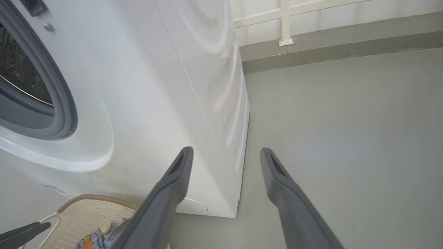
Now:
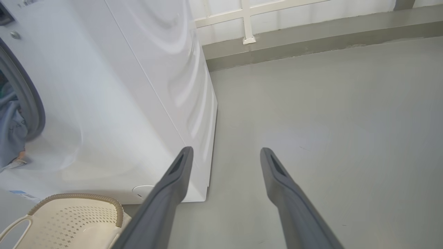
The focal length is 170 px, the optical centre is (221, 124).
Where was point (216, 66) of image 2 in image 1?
[249, 69]
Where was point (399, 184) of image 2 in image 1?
out of view
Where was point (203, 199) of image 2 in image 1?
[233, 215]
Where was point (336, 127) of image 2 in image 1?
[394, 143]
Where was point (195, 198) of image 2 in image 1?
[226, 214]
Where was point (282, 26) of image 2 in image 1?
[323, 27]
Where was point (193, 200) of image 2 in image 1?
[223, 215]
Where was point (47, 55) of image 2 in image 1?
[81, 48]
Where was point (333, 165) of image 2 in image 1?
[393, 190]
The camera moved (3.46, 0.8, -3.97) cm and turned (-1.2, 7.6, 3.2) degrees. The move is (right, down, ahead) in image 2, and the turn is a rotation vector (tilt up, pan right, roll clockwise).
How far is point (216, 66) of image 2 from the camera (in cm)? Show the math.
Same point in image 1: (249, 69)
Lens distortion: small
With the camera's turn undone = (249, 69) rotated by (1.2, -7.6, -3.2) degrees = (223, 65)
Shift in x = 223 - 216 = 7 px, too small to triangulate
Depth by eye: about 89.4 cm
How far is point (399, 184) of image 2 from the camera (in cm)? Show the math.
Same point in image 1: out of view, so can't triangulate
Depth by eye: about 34.6 cm
